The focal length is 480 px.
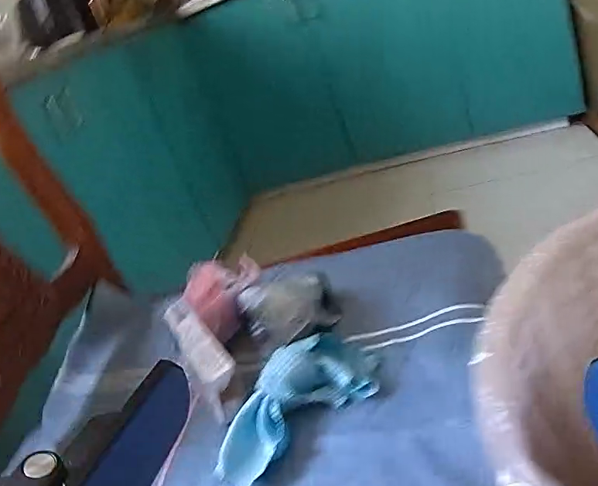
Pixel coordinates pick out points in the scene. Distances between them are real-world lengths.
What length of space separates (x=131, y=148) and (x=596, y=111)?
4.694ft

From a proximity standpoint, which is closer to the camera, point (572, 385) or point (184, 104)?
point (572, 385)

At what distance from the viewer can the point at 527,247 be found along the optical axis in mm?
1038

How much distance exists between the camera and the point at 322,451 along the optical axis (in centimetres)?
27.4

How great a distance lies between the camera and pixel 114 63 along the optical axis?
44.51 inches

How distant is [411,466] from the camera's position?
23.7 centimetres

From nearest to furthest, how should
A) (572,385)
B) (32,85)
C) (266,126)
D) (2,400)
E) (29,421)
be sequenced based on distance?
(572,385)
(2,400)
(29,421)
(32,85)
(266,126)

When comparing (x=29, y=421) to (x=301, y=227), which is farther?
(x=301, y=227)

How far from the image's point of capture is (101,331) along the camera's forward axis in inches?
19.71

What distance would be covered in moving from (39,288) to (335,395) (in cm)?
33.0

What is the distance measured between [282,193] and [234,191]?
202 millimetres

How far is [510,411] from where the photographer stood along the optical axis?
7.35 inches

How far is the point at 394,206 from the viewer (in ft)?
4.684

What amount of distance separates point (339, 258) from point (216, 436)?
19.9 centimetres

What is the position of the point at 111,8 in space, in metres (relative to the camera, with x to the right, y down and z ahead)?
(-0.787, -0.905, 1.632)

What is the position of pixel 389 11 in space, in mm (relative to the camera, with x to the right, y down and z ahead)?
(262, -732, 1357)

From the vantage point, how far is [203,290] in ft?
1.292

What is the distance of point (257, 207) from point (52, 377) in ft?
4.450

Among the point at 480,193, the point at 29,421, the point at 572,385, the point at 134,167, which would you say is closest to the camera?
the point at 572,385

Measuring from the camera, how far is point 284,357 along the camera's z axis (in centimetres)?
31.8

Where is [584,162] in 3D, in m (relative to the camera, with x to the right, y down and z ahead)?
(0.848, -0.242, 1.229)

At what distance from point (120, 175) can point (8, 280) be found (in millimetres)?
741
